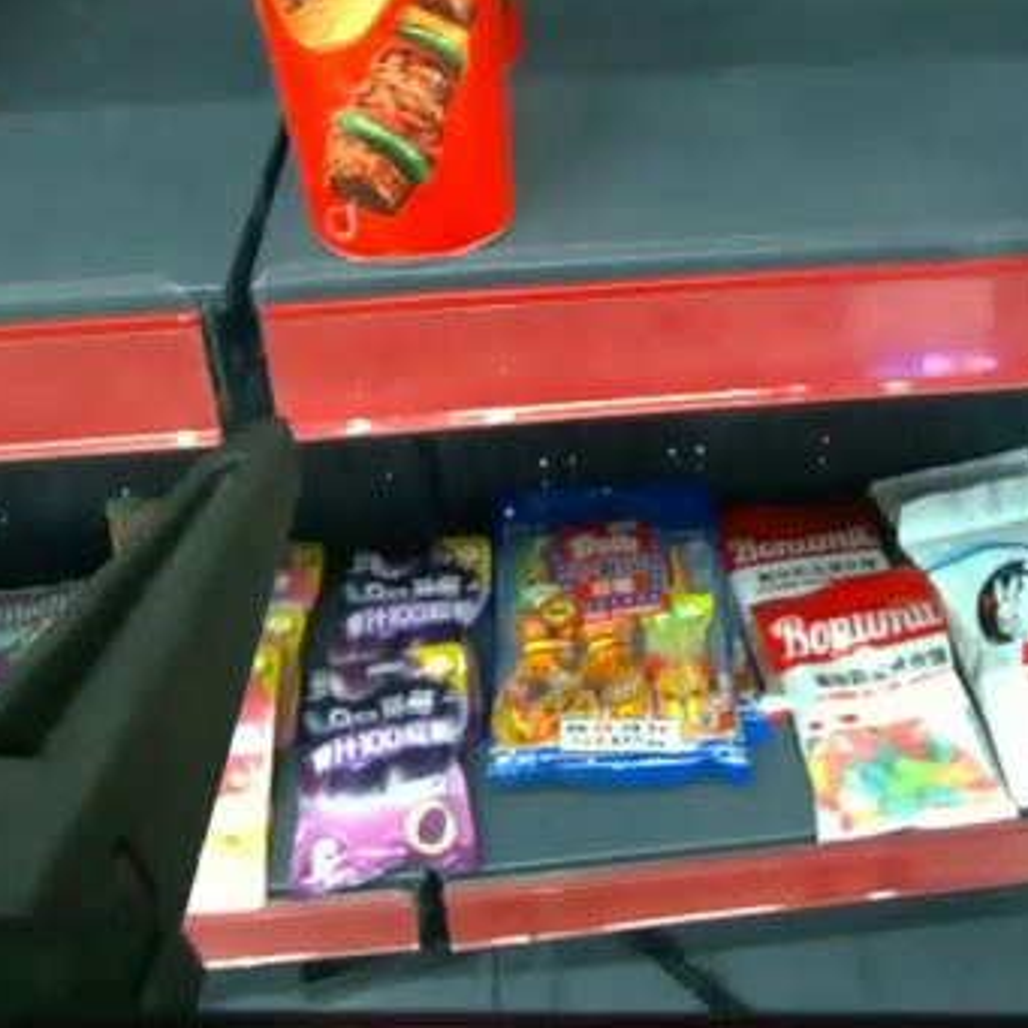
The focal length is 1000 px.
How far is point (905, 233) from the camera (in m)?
0.30
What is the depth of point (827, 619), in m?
0.66
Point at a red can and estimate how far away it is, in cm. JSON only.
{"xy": [381, 13], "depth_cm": 24.2}
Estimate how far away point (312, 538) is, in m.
0.76
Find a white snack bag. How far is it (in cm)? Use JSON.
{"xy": [984, 532], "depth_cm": 69.6}
